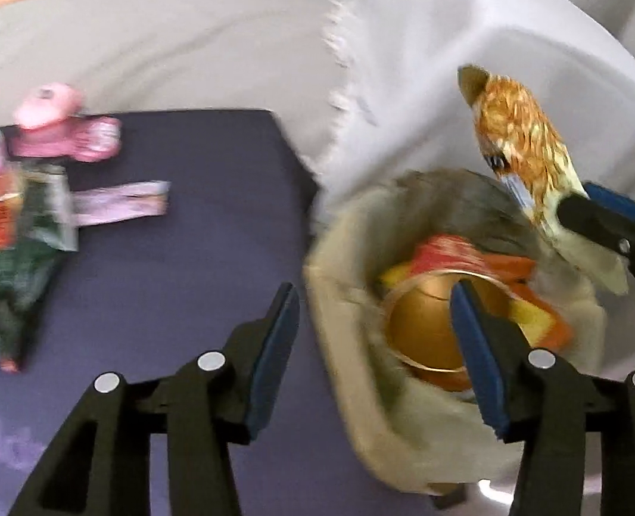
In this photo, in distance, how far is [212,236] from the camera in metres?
0.232

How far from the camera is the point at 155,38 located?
41.5 cm

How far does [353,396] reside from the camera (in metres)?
0.182

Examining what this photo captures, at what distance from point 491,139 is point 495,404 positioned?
0.384 ft

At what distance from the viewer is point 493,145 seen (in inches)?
5.60

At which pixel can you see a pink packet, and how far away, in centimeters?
(120, 204), 21.8 centimeters

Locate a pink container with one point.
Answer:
[55,120]

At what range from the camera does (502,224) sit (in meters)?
0.307

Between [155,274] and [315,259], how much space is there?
105 mm

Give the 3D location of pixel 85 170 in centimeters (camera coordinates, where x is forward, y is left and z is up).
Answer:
(24.5, 19.0, 6.1)

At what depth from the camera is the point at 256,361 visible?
86 mm

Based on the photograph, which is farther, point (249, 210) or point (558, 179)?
point (249, 210)

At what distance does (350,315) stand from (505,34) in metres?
0.228

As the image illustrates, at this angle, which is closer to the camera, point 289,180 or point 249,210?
point 249,210

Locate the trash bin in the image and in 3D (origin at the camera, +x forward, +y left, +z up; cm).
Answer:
(353, 387), at (18.5, -1.7, -6.9)

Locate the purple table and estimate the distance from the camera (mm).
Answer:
(168, 299), 202 mm

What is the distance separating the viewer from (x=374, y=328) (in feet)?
0.696

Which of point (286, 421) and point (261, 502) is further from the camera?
point (286, 421)

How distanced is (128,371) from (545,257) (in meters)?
0.340

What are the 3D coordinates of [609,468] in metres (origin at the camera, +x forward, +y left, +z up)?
(0.048, -0.056, -0.047)

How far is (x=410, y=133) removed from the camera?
0.899 ft
